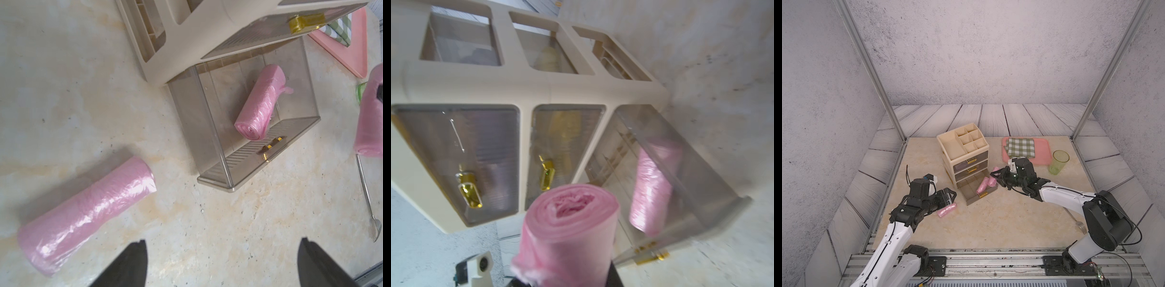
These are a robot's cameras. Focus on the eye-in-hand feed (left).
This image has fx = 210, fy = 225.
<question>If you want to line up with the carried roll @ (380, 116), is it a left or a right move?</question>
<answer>Going by the photo, right.</answer>
